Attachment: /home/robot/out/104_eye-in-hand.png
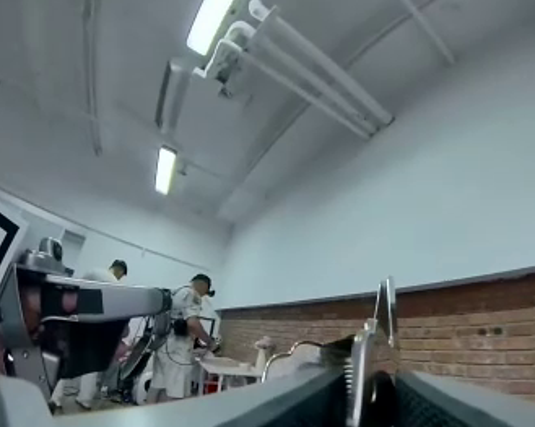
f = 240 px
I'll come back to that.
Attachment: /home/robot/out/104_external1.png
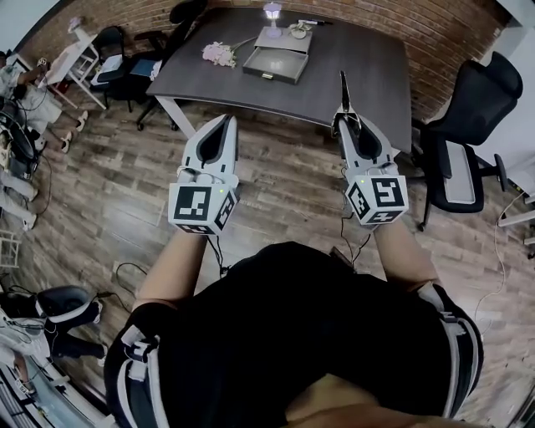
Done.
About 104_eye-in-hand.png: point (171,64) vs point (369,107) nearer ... point (369,107)
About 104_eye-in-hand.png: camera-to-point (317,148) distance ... 2.63 m
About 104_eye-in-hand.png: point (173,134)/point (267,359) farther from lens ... point (173,134)
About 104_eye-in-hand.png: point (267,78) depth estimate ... 2.23 m
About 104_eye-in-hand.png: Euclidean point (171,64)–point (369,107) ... 1.59 m
